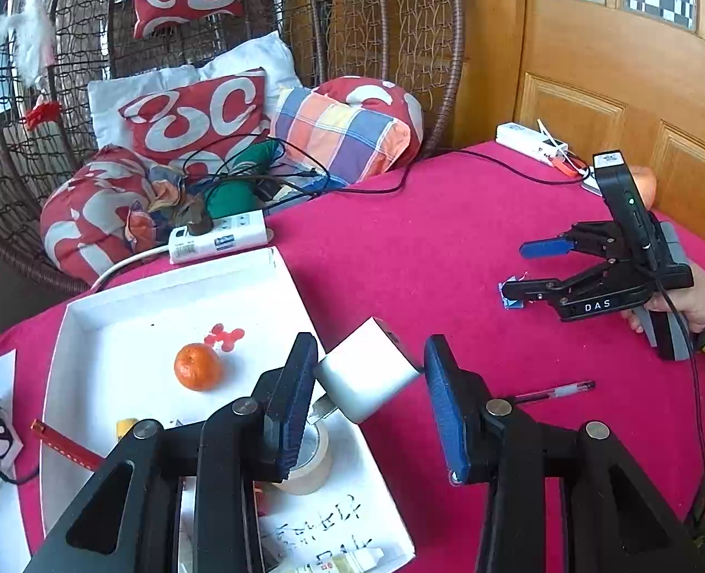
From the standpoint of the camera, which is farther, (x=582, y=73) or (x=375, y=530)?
(x=582, y=73)

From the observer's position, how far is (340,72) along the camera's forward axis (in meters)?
0.775

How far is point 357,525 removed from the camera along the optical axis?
18.7 cm

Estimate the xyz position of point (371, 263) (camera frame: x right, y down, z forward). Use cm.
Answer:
(2.1, -2.6, 38.2)

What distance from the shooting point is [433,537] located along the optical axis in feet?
0.582

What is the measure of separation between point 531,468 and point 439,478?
184mm

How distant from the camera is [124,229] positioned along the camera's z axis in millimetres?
401

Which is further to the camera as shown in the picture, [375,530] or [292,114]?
[292,114]

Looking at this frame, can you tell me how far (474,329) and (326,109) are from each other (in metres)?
0.504

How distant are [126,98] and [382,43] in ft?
2.135

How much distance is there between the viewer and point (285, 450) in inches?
2.85

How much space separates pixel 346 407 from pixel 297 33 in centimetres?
101.3

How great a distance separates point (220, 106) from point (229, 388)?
0.711 metres

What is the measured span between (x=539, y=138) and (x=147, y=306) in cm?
73.2

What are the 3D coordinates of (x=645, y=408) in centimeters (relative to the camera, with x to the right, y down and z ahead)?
(27.1, 12.3, 21.6)

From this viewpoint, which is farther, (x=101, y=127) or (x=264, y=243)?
(x=101, y=127)

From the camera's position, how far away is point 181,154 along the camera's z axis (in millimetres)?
658

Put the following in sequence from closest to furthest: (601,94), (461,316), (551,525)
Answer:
(551,525) < (461,316) < (601,94)

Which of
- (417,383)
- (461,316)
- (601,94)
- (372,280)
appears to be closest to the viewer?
(417,383)

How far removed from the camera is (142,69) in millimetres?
677

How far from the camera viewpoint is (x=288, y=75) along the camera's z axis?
2.527ft

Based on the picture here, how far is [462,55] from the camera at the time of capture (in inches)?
20.96

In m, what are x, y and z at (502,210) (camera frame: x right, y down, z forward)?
(0.219, -0.110, 0.455)
